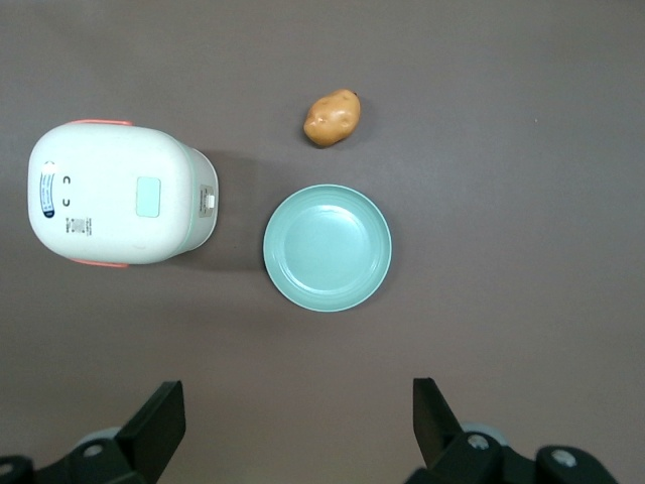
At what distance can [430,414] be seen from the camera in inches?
4.38

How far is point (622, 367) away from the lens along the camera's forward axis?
638 mm

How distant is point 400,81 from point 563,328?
18.88 inches

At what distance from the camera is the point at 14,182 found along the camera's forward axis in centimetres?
62.2

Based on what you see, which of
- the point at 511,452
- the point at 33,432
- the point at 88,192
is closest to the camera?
the point at 511,452

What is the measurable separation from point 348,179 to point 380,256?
131mm

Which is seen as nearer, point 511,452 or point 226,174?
point 511,452

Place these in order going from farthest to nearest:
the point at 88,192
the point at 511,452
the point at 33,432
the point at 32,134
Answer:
1. the point at 33,432
2. the point at 32,134
3. the point at 88,192
4. the point at 511,452

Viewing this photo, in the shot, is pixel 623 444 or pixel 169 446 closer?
pixel 169 446

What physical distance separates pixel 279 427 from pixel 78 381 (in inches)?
13.73

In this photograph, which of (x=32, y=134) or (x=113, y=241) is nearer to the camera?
(x=113, y=241)

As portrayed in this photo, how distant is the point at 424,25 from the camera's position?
593 millimetres

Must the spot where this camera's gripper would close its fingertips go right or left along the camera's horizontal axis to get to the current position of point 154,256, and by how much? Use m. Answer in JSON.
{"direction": "left", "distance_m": 0.193}

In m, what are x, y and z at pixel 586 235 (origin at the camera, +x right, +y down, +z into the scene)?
(0.416, -0.012, 0.619)

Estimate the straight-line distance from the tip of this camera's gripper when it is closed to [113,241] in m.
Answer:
0.38

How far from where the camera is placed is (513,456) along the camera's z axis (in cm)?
9.7

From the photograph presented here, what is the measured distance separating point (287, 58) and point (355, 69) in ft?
0.35

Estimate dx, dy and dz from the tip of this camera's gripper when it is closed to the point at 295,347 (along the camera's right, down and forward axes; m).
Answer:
(-0.042, 0.119, 0.486)

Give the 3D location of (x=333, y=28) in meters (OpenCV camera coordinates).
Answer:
(0.009, -0.330, 0.595)

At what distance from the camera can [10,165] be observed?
0.62 m

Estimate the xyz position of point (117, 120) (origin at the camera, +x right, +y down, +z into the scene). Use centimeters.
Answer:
(-33.3, -19.4, 61.1)

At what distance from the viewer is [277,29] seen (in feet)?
1.95

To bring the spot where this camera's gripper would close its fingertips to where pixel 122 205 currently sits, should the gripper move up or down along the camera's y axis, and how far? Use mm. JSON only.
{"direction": "up", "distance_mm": 96}

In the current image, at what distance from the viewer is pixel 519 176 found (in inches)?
24.09

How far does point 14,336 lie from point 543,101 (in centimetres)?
94.2

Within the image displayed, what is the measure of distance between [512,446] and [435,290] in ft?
0.99

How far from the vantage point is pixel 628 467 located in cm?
65.3
